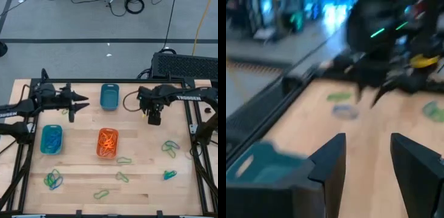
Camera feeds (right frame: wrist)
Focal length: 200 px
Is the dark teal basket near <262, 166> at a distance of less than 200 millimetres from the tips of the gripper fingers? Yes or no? No
